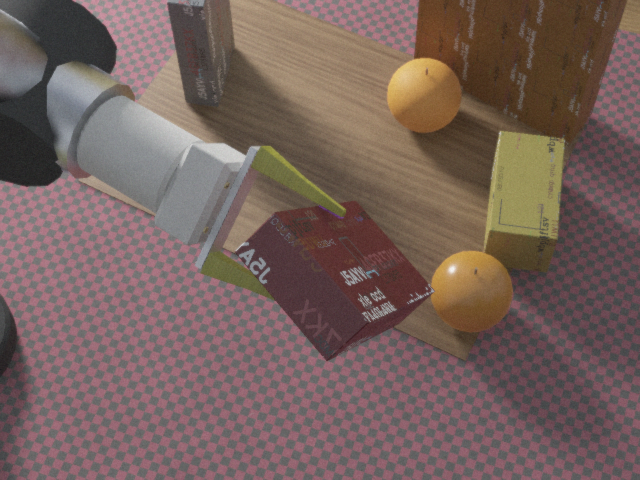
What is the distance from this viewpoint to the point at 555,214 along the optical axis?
3.760 ft

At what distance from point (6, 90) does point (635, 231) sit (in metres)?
0.699

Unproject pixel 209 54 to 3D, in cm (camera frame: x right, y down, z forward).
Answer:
(-11.5, -19.4, 122.2)

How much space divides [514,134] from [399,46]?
0.216 m

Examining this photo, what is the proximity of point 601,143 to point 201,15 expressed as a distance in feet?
1.485

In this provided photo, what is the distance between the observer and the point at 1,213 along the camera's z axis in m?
1.238

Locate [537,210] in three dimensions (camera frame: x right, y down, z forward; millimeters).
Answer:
(213, -29, 1149)

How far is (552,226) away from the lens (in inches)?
44.85

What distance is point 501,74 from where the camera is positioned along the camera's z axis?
48.96 inches

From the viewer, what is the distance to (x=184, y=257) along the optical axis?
120.8 centimetres

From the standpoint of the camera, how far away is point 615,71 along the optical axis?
4.333 ft

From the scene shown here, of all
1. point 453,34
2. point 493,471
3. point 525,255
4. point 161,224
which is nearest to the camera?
point 161,224

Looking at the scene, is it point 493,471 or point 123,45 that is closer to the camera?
point 493,471

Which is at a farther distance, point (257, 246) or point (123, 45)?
point (123, 45)

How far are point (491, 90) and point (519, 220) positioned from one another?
0.642ft

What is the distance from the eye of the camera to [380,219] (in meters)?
1.225

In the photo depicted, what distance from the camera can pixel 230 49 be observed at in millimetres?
1321

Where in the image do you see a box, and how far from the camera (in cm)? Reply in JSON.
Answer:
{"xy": [334, 275], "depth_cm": 70.3}
